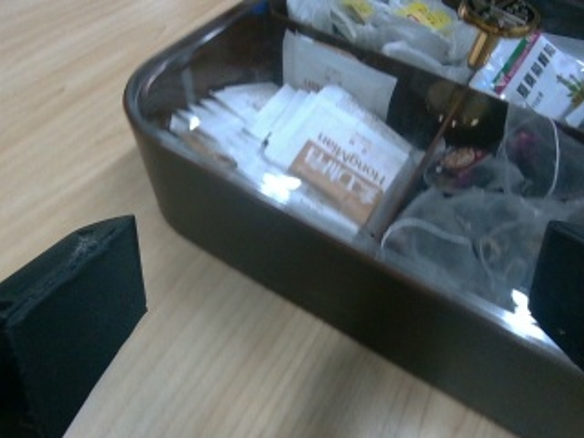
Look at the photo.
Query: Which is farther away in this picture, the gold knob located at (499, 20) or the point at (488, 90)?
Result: point at (488, 90)
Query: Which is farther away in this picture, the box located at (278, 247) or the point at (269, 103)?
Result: point at (269, 103)
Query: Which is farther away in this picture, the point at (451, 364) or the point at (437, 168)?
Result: point at (437, 168)
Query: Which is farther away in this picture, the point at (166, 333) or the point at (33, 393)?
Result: point at (166, 333)
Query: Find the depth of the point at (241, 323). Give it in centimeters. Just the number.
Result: 17.3
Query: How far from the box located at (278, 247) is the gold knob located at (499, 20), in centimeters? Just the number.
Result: 13.1
